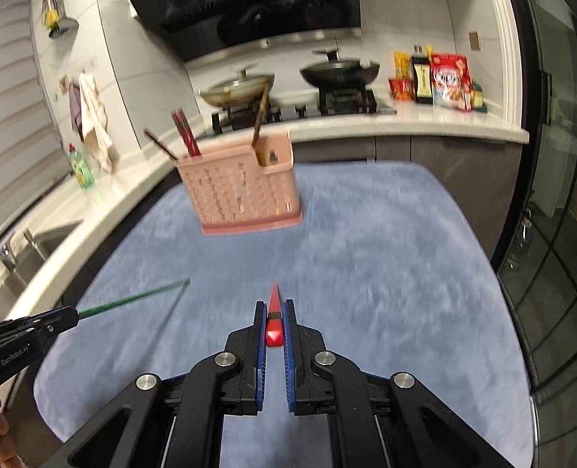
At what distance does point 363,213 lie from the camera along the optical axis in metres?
0.424

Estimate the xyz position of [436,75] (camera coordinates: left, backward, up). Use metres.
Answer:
(-0.627, -0.783, 0.674)

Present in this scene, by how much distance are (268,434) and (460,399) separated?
19.0 cm

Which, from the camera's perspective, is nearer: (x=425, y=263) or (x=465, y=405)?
(x=465, y=405)

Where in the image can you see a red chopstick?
(274, 300)

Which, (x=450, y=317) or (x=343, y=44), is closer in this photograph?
(x=450, y=317)

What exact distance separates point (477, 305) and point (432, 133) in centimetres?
63.1

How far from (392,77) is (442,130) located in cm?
52.2

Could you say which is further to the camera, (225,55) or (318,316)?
(225,55)

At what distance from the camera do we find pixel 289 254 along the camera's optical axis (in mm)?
373

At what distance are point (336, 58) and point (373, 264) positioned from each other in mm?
853

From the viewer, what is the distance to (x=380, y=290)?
0.965 ft

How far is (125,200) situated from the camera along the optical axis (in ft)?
1.901

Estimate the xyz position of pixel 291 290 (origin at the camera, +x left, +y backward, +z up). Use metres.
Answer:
(-0.005, -0.318, -0.072)

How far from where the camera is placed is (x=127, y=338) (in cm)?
28.3

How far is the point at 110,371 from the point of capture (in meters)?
0.240

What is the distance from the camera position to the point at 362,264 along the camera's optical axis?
0.333 metres

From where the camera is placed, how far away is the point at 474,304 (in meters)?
0.244
